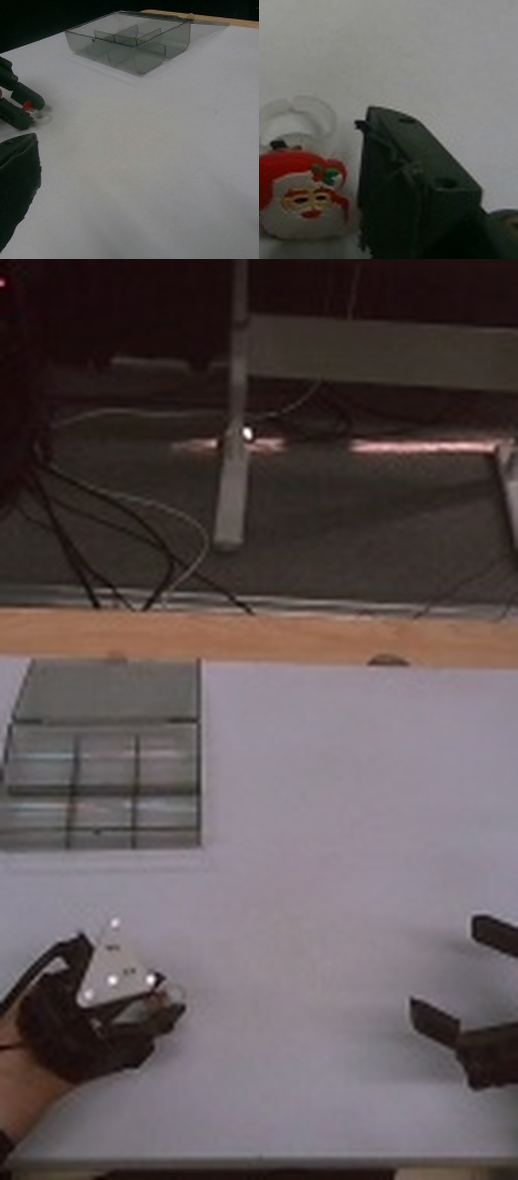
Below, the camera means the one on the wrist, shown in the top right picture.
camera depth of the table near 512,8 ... 14.7cm
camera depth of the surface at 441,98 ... 12.8cm
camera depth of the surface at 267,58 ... 12.2cm
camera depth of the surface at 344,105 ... 12.1cm
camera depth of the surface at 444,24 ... 13.9cm
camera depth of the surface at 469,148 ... 12.4cm
